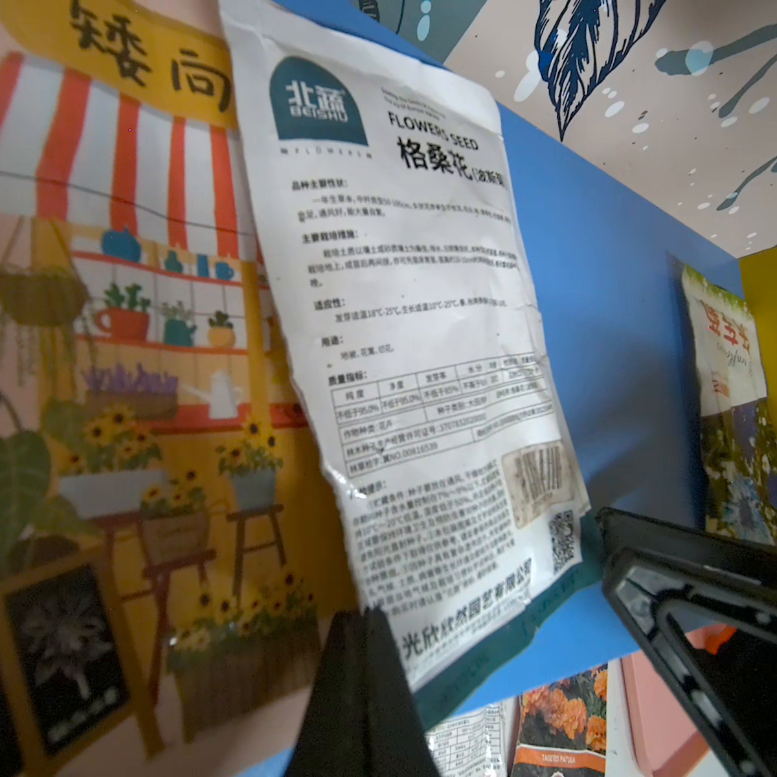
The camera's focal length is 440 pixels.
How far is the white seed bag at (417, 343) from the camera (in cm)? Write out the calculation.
True size ≈ 16.2 cm
Endpoints: (346, 35), (484, 635)
Size in the image = √((484 − 346)² + (635 − 35)²) = 616 px
Depth = focal length × true size ÷ size in the image = 440 × 16.2 ÷ 616 = 11.6 cm
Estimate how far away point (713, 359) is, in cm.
22.9
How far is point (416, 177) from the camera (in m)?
0.129
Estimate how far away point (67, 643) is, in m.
0.073
